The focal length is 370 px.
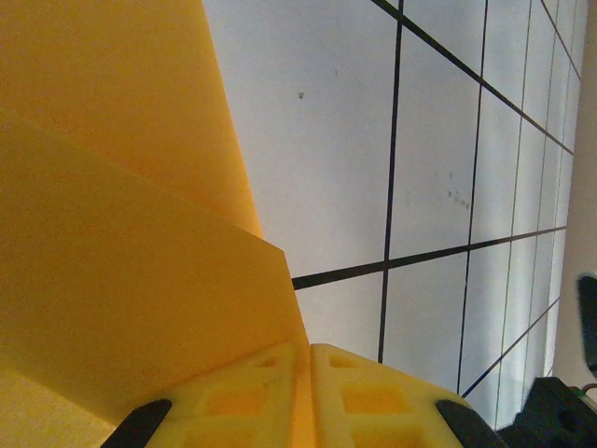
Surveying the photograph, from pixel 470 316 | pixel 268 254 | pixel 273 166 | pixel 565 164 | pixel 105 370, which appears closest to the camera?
pixel 105 370

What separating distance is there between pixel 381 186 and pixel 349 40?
54 millimetres

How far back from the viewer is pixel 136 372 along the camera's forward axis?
6.4 cm

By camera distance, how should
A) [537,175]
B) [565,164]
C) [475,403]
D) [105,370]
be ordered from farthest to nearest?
[565,164]
[537,175]
[475,403]
[105,370]

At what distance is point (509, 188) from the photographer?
0.930 ft

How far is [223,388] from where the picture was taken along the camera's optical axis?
2.77 inches

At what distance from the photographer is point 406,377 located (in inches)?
2.86

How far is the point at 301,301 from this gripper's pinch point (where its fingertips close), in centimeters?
2.6

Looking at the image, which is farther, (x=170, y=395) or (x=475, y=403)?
(x=475, y=403)

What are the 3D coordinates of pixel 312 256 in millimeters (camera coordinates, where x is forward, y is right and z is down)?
(119, 5, 10)

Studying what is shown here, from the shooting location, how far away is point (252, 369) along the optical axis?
0.249 ft

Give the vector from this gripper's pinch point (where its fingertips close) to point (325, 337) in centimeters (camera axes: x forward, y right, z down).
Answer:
(3.4, 0.8, 0.4)

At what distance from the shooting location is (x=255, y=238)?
7.9 cm

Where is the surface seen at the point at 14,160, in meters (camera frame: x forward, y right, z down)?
(0.052, -0.040, -0.009)

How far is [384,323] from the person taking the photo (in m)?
0.158

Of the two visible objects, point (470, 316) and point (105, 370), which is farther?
point (470, 316)

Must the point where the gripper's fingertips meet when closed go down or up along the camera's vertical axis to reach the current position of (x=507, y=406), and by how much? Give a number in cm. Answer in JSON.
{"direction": "down", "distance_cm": 13.4}

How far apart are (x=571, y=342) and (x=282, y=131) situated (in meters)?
0.652

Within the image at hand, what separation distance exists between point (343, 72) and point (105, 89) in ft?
0.259

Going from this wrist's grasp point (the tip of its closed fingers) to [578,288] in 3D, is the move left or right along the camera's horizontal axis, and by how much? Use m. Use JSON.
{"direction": "right", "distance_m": 0.078}

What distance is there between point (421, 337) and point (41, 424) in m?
0.164

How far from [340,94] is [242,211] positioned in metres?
0.057

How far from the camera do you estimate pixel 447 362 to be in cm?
21.5

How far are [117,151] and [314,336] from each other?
84 millimetres

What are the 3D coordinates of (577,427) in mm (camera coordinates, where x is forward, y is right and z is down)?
(121, 93, 67)

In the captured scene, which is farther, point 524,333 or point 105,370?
point 524,333

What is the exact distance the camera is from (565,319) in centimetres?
55.9
